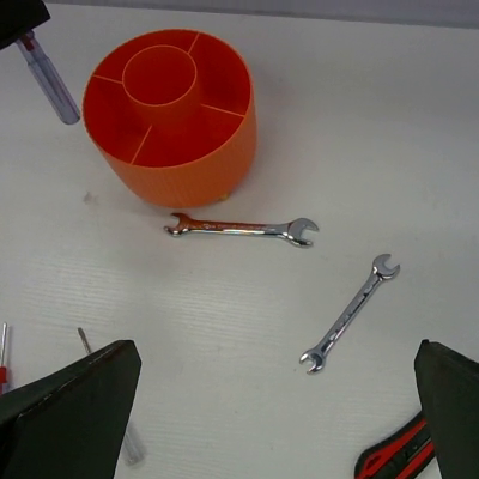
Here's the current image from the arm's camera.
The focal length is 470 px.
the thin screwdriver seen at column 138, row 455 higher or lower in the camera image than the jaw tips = lower
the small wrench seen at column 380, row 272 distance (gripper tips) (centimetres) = 31
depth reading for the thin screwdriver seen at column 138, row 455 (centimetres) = 40
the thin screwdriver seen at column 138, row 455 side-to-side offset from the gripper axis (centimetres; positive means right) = -12
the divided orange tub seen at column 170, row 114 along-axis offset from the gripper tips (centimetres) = 27
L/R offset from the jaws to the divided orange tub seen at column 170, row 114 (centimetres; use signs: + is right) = -9
